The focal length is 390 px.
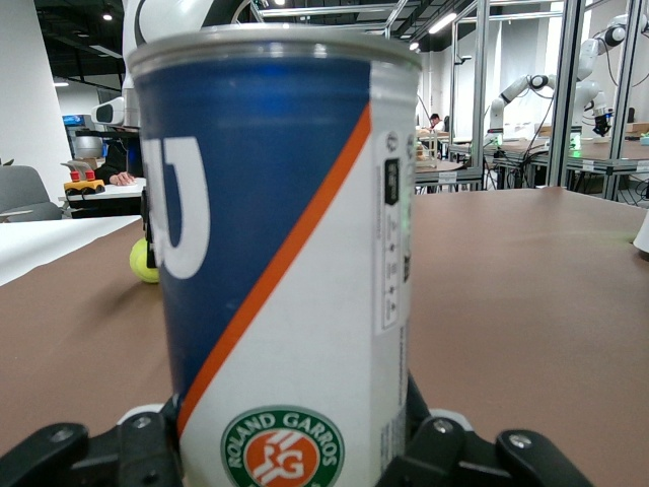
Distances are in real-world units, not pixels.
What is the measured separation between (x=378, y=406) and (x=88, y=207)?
1.996 m

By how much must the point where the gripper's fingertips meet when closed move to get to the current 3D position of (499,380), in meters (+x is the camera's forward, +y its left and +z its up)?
(0.142, -0.145, -0.042)

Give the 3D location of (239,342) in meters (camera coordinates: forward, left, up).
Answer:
(0.087, 0.019, -0.021)

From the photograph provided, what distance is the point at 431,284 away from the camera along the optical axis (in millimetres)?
502

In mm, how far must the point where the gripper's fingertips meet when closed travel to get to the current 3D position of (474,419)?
162

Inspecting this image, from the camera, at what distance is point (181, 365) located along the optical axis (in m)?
0.097

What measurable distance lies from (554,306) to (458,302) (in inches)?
3.88

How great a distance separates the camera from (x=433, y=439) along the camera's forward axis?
106 mm

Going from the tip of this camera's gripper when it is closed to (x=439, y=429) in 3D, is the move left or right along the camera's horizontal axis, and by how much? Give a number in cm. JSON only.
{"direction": "right", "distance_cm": 4.2}

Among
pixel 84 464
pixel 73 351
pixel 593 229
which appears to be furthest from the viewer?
pixel 593 229

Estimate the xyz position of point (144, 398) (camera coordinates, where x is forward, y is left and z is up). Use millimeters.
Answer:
(310, 145, -119)

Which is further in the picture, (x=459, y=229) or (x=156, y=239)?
(x=459, y=229)

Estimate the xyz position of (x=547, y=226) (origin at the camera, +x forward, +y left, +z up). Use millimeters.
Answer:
(744, -418, 40)

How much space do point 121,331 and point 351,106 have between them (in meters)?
0.431

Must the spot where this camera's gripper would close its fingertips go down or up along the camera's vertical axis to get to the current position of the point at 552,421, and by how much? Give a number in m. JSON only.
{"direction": "down", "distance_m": 0.054}

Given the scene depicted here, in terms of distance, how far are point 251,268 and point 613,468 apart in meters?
0.260

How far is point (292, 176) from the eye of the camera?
78 millimetres

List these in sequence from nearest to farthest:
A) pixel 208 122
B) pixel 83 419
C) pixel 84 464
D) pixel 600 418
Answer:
pixel 208 122, pixel 84 464, pixel 600 418, pixel 83 419

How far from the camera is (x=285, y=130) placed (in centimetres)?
7.6

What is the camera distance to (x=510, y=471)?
0.097 metres

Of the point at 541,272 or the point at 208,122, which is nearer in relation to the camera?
the point at 208,122

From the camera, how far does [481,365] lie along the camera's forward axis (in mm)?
327

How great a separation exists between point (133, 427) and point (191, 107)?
88 millimetres

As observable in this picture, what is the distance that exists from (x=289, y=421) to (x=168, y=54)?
82 millimetres

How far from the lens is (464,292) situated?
1.545ft

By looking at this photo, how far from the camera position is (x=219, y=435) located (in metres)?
0.094

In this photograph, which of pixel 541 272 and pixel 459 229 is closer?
pixel 541 272
